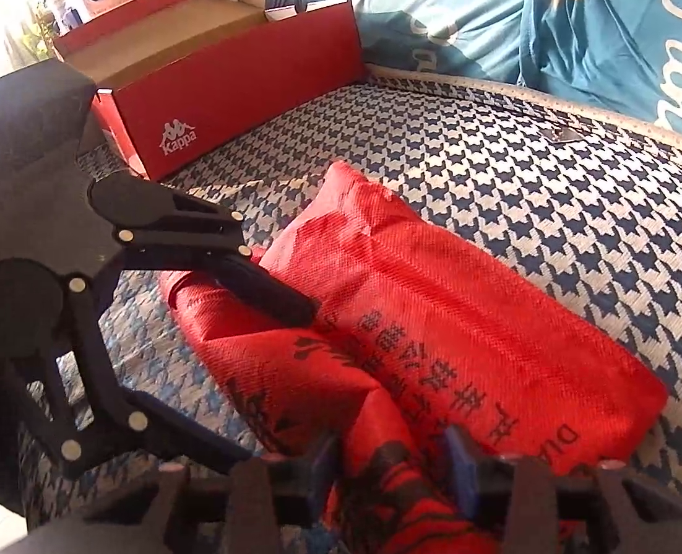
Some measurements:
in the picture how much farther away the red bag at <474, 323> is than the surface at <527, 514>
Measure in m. 0.106
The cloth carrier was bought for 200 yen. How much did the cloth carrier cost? It cost 200 yen.
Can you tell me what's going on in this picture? A black gripper is reaching over a crumpled red fabric bag on a houndstooth-patterned surface, with an open red Kappa box behind it.
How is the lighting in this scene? Bright, with strong light and shadows
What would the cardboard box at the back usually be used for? Holding shoes
